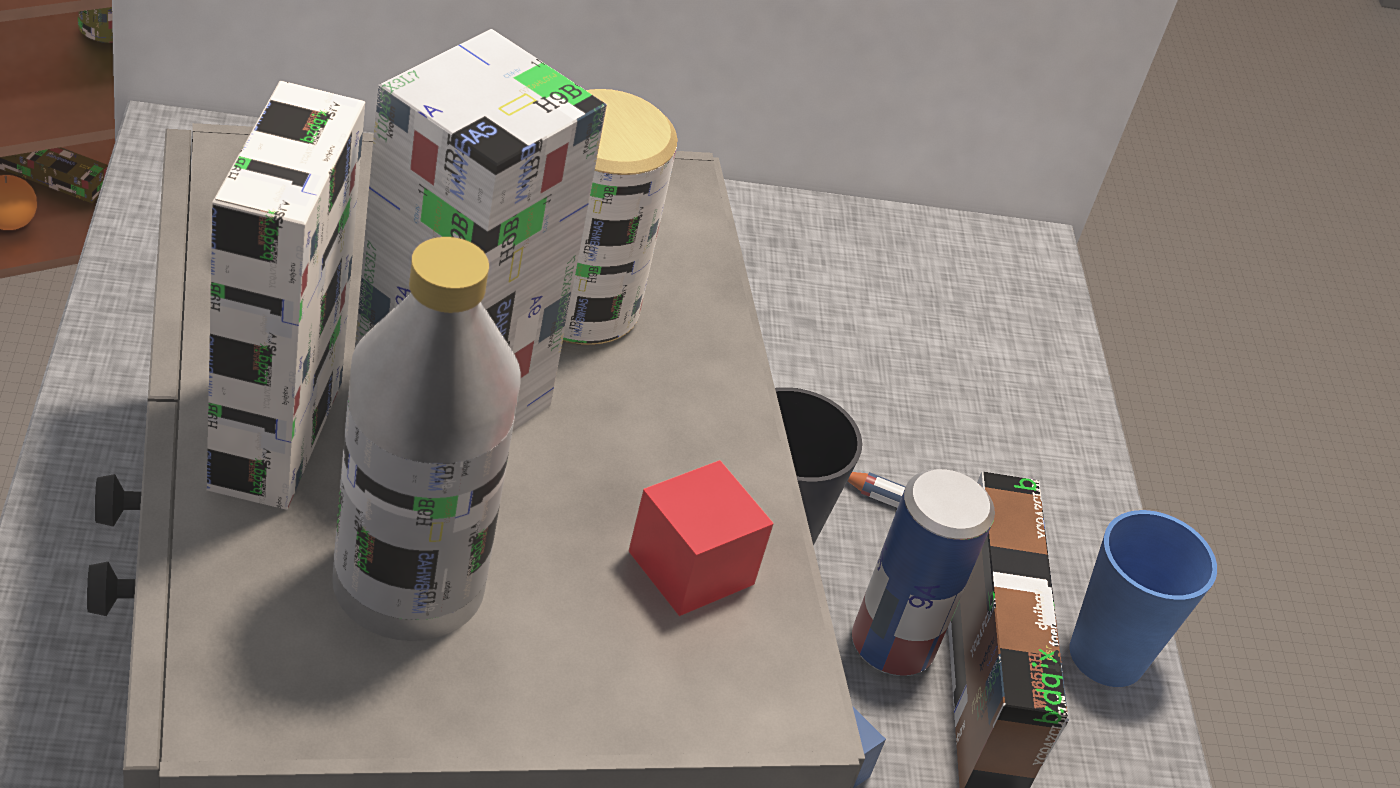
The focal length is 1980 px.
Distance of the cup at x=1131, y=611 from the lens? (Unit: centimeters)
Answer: It's 116 centimetres away.
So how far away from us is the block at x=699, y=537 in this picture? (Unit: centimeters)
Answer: 90 centimetres from the camera.
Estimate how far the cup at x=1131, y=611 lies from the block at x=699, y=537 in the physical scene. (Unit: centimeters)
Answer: They're about 37 centimetres apart.
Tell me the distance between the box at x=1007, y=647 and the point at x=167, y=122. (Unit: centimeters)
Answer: They're about 73 centimetres apart.
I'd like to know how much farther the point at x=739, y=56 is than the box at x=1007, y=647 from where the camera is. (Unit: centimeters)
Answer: About 33 centimetres.
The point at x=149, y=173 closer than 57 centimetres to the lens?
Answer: No
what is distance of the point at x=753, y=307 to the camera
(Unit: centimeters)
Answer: It's about 108 centimetres away.
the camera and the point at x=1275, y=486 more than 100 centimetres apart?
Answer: Yes
